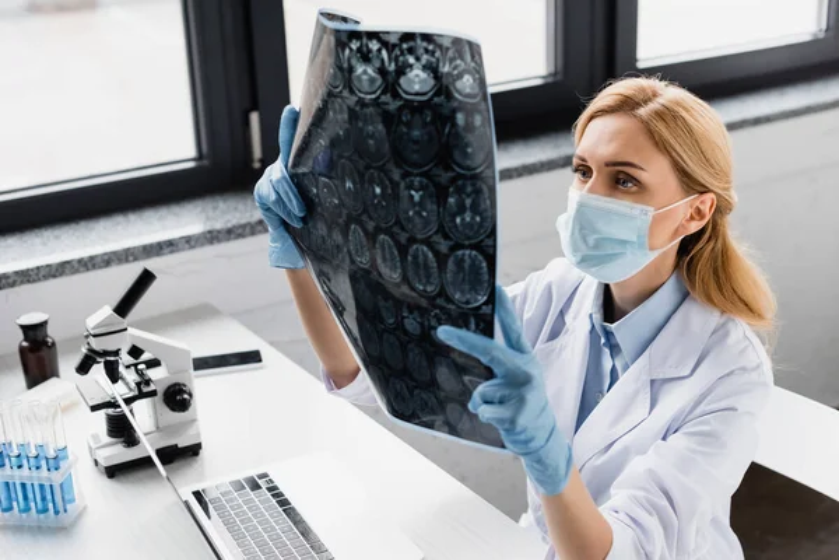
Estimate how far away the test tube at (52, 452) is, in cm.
139.6
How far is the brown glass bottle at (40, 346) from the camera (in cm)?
174.1
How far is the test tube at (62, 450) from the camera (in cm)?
140.9
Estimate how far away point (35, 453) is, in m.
1.399
